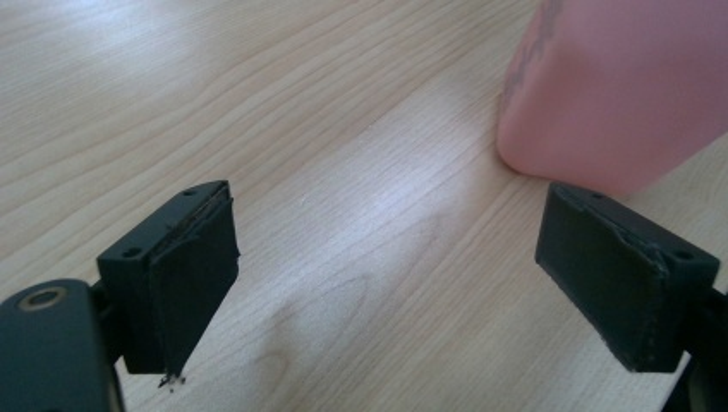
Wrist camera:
Please tell me the depth of the spot at (236, 318) as seen from the camera. Use cm. Roughly is fine. ~13cm
What depth would a depth sensor at the camera report for the spot at (23, 174) in cm? Roughly is fine. ~16cm
Please tell me the depth of the spot at (158, 177) as seen from the camera. Use cm. Roughly is fine. ~16cm
